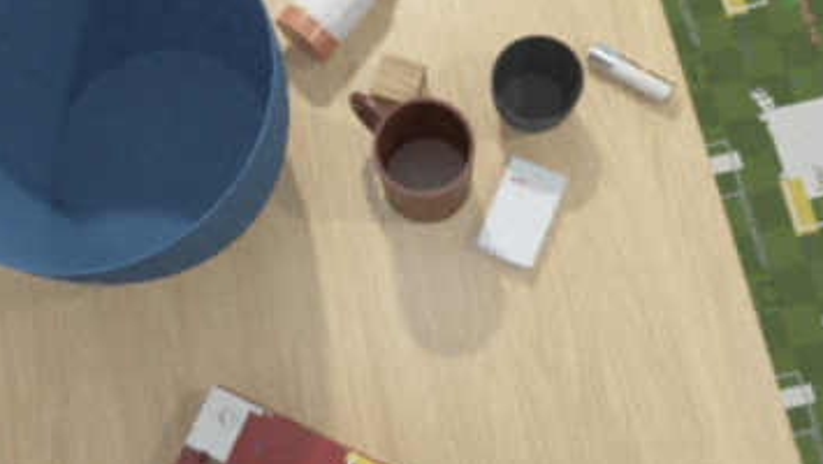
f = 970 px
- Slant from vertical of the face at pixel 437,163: 90°
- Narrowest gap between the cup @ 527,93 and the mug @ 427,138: 30 mm
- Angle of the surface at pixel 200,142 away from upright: 90°
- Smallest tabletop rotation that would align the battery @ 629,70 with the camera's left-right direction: 31°
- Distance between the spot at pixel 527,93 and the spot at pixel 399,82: 96 mm
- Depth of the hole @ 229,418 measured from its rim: 5 mm
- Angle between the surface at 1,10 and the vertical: 7°
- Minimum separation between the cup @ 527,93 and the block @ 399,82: 48 mm
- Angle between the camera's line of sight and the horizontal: 79°
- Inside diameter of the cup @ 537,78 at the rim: 62 mm
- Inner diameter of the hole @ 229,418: 13 mm
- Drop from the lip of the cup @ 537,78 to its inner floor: 52 mm
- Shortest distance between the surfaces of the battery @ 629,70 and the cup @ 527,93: 23 mm
